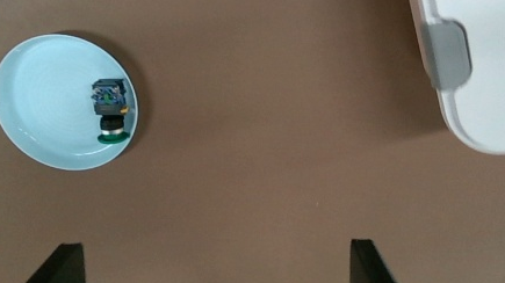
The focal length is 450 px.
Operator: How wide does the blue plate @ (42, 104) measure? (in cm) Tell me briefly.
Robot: About 19 cm across.
